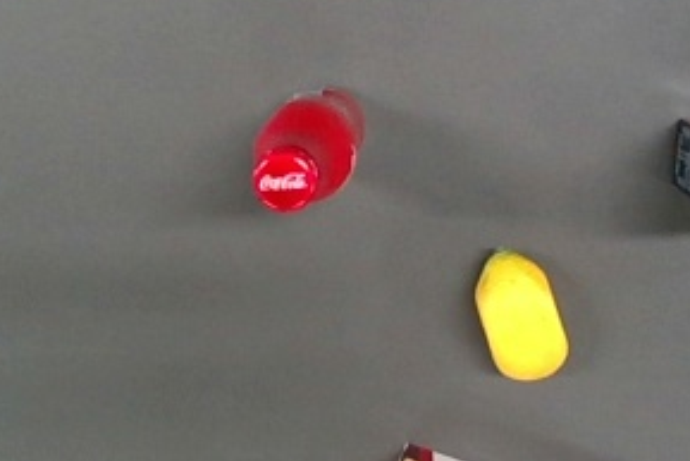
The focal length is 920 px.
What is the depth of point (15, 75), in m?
0.575
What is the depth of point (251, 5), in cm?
56.3
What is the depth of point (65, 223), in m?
0.592
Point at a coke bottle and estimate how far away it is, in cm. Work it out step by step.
Pixel: (309, 139)
Opposite edges: (273, 115), (342, 185)
Apparent span = sqrt((342 - 273)^2 + (185 - 115)^2) = 98 px
Physical span: about 4.9 cm
Distance from the camera = focal length * physical span / apparent span = 920 * 4.9 / 98 = 46.0 cm
